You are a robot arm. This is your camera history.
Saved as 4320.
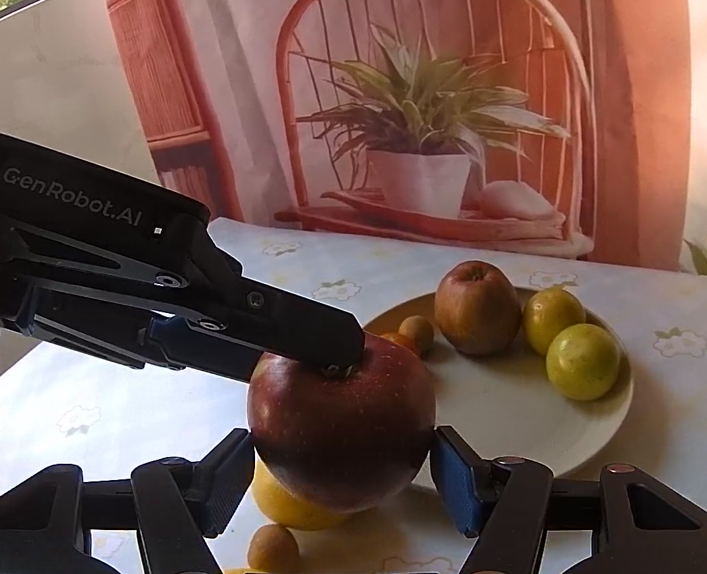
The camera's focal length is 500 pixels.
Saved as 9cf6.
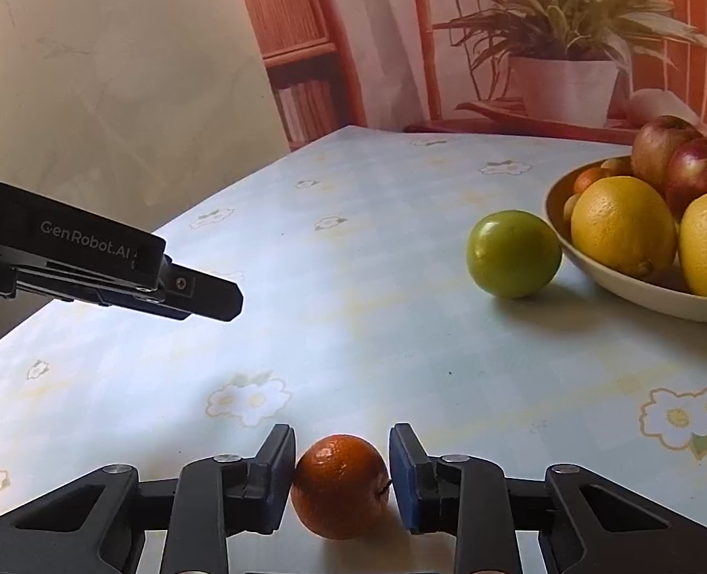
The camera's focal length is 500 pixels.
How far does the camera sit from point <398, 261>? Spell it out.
thirty-three centimetres
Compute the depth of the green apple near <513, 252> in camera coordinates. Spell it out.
twenty-four centimetres
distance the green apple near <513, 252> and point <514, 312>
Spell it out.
three centimetres
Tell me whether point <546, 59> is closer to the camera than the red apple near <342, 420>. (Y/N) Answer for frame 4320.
N
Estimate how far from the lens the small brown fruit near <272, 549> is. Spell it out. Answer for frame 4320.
twenty-two centimetres
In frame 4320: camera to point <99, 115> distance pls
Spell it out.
ninety-four centimetres
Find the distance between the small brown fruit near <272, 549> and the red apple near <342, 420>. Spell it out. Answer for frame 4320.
fifteen centimetres
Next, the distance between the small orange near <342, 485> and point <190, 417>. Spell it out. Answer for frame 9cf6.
fifteen centimetres
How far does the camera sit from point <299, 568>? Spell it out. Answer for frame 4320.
twenty-three centimetres
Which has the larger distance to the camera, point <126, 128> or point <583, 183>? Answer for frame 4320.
point <126, 128>
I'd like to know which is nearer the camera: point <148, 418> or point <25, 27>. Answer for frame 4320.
point <148, 418>
